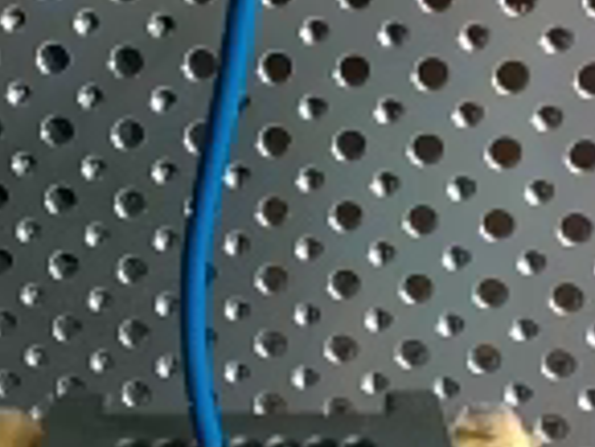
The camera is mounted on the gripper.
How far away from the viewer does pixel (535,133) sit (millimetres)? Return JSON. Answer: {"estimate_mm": 317}
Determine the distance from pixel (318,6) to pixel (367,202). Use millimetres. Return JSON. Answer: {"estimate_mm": 57}
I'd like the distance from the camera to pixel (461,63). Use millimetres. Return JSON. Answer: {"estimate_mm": 311}
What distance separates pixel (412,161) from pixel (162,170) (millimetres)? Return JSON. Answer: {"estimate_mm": 68}
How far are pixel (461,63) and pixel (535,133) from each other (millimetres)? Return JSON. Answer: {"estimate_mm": 26}
